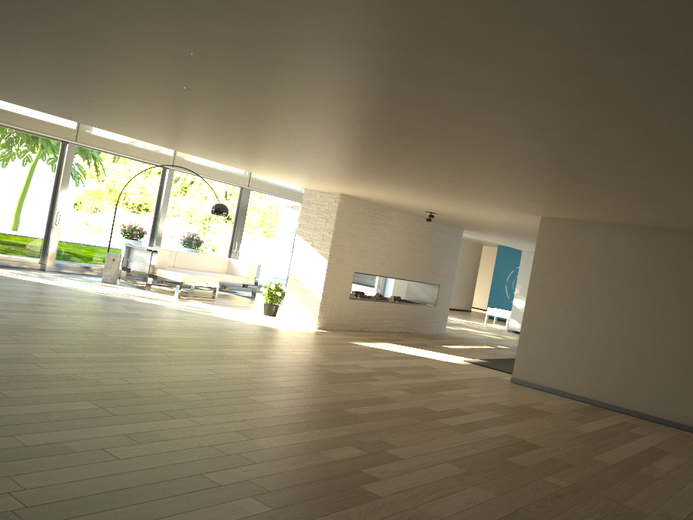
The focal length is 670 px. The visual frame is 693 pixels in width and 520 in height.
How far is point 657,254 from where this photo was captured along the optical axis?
693 cm

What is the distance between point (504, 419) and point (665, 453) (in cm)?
128

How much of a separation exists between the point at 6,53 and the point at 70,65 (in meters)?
0.40

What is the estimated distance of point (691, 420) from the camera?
6597 millimetres

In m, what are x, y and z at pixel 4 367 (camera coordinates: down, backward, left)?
(0.69, -4.36, 2.22)

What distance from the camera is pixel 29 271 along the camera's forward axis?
402 inches

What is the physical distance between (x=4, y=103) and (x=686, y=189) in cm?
900

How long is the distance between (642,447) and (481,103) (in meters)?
3.62

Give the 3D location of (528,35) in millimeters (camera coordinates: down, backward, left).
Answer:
(-760, -2250, -614)

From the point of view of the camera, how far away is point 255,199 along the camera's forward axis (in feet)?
45.2

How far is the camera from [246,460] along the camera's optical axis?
11.2ft

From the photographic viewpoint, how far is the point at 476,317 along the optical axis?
63.5ft

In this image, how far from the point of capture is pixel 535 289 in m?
7.70

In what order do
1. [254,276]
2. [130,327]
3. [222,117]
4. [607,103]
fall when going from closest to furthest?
[607,103]
[222,117]
[130,327]
[254,276]

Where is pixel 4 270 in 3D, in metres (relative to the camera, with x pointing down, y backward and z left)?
(0.15, -9.73, 4.97)

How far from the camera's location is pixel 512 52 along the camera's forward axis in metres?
2.45

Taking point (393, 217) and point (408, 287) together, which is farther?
point (408, 287)

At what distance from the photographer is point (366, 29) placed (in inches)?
98.0

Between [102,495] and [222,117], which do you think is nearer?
[102,495]

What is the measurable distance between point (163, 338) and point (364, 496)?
3810mm

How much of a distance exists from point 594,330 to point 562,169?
3.24 m

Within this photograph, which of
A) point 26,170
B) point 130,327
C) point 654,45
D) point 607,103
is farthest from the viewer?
point 26,170

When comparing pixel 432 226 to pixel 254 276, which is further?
pixel 254 276
